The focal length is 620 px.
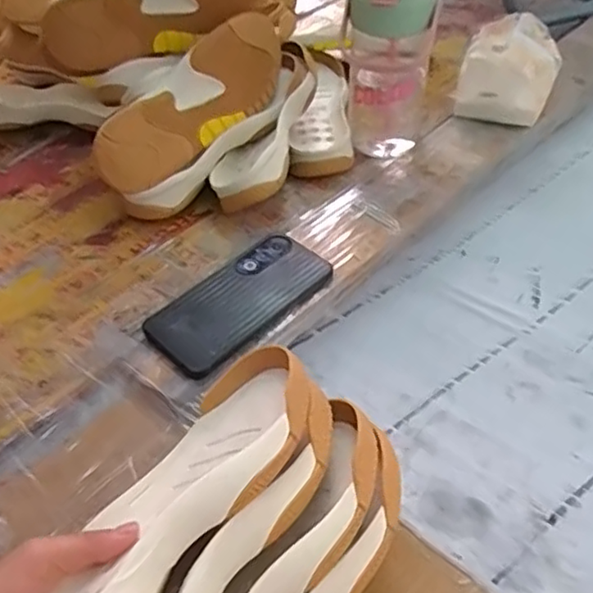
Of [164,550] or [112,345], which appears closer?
[164,550]

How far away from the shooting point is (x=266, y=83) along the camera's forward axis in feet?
2.255

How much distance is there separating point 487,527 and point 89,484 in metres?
0.294

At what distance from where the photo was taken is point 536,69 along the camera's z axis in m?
0.684

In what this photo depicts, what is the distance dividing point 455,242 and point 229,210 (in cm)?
24.9

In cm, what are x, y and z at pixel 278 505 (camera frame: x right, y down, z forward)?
(-1.0, 11.1, 32.8)

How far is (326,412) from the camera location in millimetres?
384

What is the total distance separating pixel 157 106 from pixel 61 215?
162 millimetres

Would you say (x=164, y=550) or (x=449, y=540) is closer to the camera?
(x=164, y=550)

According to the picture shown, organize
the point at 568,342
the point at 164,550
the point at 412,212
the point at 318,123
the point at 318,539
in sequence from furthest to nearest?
the point at 318,123 > the point at 412,212 > the point at 568,342 > the point at 318,539 > the point at 164,550

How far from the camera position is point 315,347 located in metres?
0.592

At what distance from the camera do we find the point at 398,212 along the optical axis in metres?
0.639

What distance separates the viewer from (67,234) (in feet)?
2.127

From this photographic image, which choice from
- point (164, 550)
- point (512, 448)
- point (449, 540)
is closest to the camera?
point (164, 550)

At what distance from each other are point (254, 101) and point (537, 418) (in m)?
0.430

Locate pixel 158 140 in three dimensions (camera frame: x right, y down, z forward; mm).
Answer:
(-140, -158, 633)

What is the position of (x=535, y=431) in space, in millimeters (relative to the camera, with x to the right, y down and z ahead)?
(194, 110, 514)

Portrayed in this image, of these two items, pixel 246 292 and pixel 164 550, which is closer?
pixel 164 550

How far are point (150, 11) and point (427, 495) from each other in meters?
0.539

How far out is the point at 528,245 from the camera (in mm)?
684

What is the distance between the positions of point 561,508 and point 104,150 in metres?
0.505

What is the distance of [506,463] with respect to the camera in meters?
0.494

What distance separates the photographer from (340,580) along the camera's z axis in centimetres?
33.5
